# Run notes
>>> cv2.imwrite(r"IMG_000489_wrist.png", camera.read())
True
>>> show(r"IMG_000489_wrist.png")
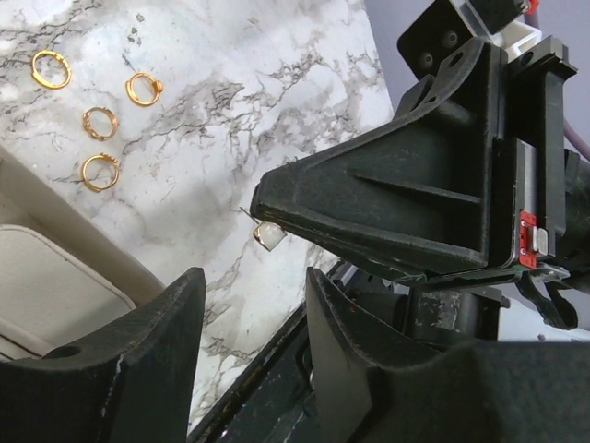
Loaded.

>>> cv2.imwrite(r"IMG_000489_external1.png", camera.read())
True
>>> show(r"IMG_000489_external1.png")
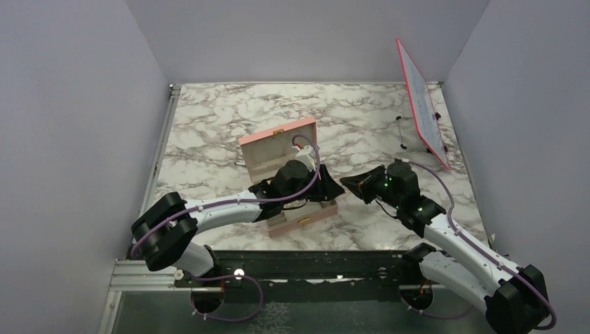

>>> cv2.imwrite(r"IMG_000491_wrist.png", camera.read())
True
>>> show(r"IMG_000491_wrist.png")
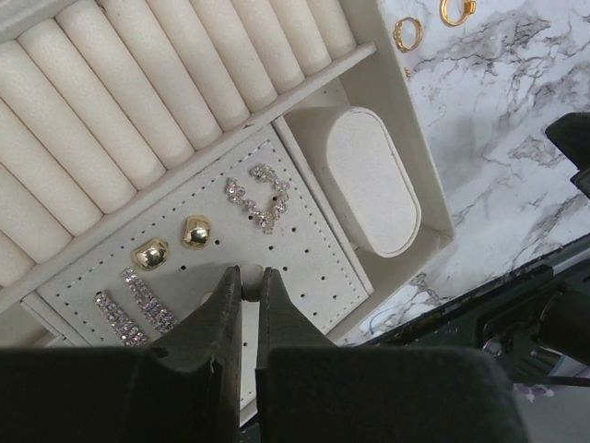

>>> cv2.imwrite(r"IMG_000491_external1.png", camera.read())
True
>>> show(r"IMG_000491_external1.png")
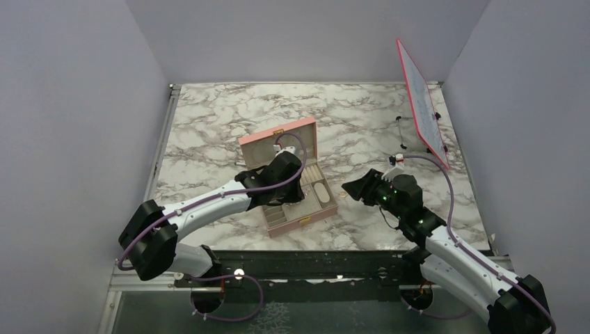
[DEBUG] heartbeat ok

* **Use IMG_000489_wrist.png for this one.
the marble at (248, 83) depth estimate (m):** 0.353
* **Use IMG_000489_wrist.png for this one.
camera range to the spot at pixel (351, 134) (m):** 0.491
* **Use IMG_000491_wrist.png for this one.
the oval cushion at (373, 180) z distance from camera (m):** 0.167
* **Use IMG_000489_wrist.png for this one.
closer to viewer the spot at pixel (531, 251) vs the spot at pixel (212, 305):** spot at pixel (531, 251)
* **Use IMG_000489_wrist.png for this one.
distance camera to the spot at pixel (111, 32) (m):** 0.253
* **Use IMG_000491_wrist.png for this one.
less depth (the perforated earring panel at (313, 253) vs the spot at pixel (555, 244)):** perforated earring panel at (313, 253)
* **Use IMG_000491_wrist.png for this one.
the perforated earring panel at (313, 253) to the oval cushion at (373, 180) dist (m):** 0.040
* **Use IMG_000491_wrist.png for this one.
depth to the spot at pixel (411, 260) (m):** 0.197
